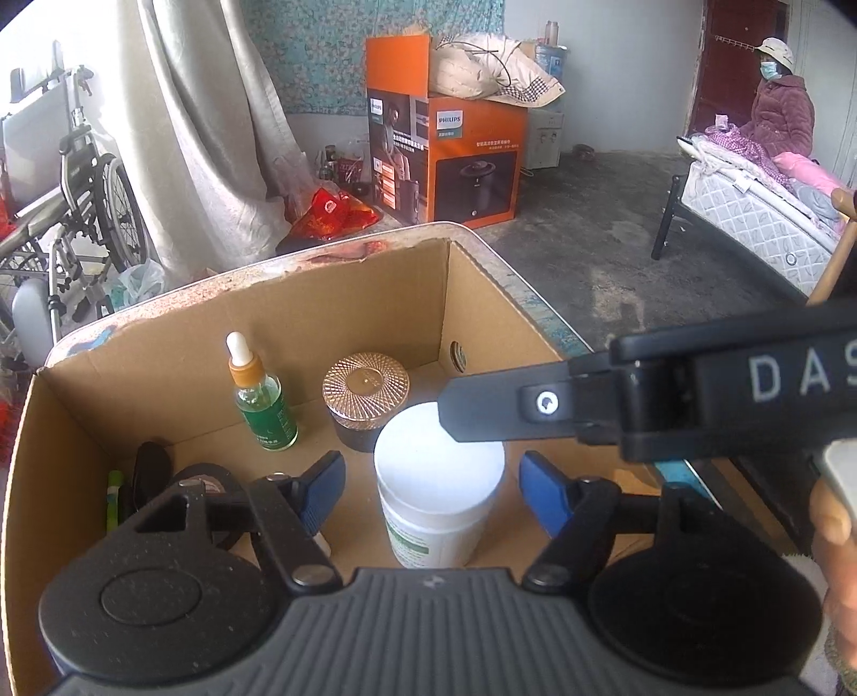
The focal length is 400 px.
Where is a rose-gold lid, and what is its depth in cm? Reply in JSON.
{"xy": [364, 390], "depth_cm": 25.9}
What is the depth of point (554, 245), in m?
1.436
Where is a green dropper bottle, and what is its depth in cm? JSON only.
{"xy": [260, 400], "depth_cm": 23.9}
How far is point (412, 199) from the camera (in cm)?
137.3
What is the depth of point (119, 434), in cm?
23.5
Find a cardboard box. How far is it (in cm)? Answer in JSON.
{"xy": [444, 156], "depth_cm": 120.2}
